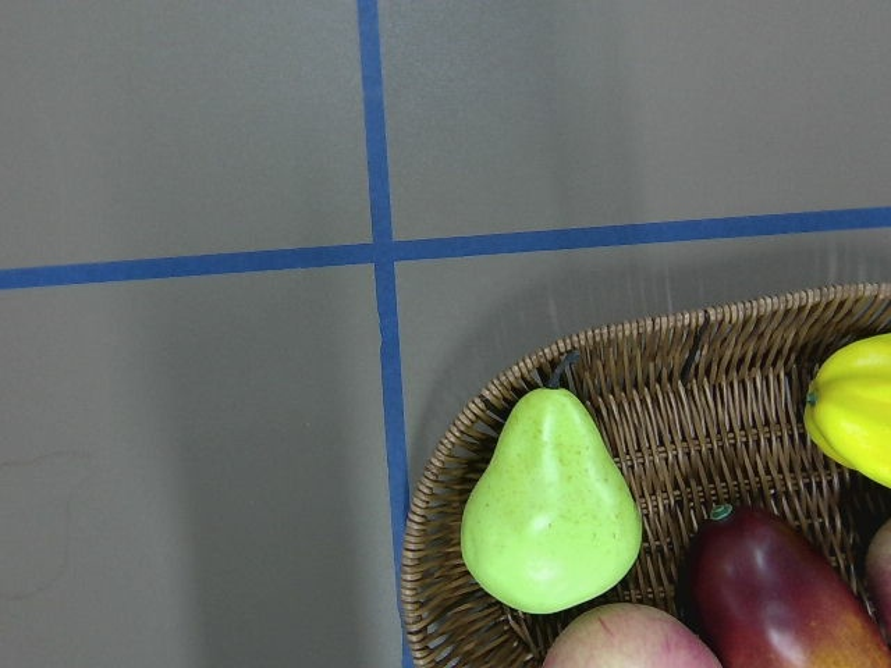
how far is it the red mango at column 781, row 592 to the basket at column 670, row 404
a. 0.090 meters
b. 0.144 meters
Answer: a.
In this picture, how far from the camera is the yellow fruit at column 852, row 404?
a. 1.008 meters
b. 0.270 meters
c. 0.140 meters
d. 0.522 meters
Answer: b.
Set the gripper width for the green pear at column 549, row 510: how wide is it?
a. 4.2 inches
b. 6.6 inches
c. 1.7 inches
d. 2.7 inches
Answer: d.
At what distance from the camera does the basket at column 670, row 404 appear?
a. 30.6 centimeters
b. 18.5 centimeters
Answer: a.
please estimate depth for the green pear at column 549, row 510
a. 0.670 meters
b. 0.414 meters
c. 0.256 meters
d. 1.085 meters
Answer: c.
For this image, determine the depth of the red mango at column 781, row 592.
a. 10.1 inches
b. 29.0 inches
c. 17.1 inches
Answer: a.
